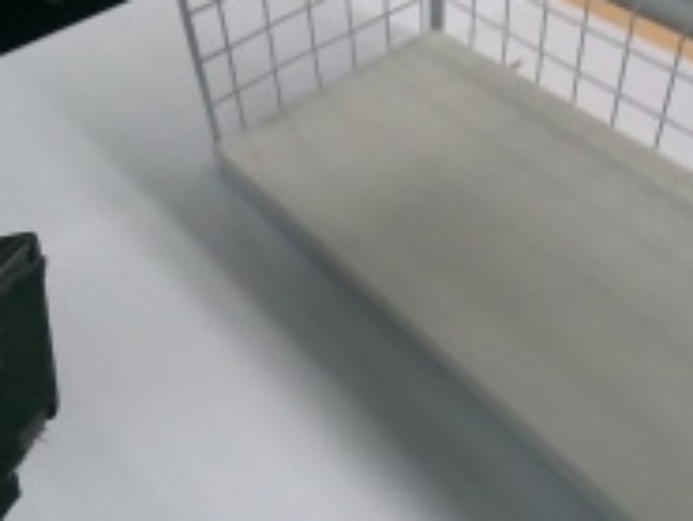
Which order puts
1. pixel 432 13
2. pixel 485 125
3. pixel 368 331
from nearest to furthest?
pixel 368 331 < pixel 485 125 < pixel 432 13

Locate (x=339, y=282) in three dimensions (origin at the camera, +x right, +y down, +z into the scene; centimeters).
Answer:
(-0.3, 1.0, 36.4)

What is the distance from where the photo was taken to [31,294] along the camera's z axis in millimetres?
86

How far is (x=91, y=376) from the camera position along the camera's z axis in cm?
34.3

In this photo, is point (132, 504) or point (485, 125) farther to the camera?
point (485, 125)

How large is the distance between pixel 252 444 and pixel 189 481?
2.7 centimetres

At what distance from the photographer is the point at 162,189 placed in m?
0.417

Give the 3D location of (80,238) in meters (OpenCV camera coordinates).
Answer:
(-0.130, -0.011, 0.399)

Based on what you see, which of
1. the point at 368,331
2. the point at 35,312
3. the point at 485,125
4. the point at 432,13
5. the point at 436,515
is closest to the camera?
the point at 35,312

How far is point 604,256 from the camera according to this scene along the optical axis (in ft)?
1.114

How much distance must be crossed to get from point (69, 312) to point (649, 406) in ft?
0.809

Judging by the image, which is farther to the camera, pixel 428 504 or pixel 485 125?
pixel 485 125

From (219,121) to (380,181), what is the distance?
0.113 metres

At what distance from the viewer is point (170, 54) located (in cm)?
49.9

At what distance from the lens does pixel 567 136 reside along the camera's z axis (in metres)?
0.390

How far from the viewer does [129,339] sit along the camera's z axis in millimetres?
355

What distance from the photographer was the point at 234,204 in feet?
1.327

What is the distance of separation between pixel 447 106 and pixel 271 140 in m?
0.092

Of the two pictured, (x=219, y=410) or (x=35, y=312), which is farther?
(x=219, y=410)

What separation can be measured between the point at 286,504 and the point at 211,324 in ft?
0.299

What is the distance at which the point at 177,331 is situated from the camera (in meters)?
0.355

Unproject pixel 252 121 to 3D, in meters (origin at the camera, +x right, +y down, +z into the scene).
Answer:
(-0.051, -0.076, 0.443)

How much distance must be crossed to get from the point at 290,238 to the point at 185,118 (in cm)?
11.7
